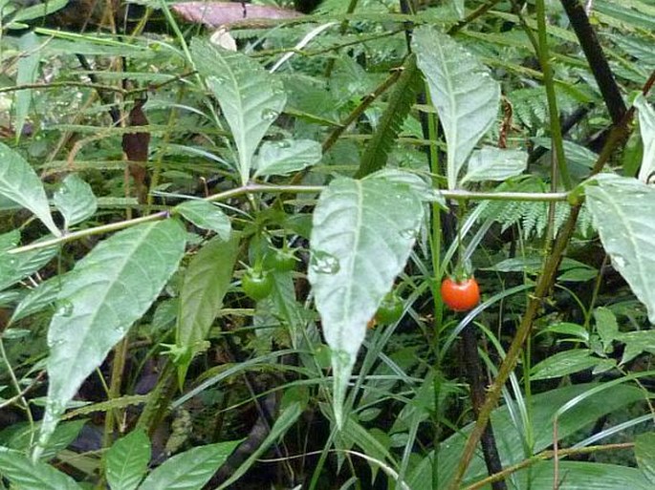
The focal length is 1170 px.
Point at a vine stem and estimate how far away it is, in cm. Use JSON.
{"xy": [270, 187], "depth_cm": 33.7}
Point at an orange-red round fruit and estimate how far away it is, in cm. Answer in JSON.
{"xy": [460, 294], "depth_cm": 41.8}
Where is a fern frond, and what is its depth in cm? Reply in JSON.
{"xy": [391, 119], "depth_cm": 45.3}
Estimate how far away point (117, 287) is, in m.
0.305
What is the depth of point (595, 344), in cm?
51.6
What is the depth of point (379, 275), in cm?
29.2
